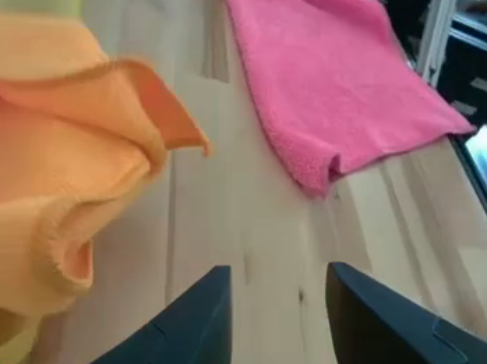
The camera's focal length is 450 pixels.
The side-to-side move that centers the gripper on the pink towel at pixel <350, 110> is 3.4 inches to the right.
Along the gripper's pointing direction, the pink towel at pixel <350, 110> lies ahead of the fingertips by 11.6 inches.
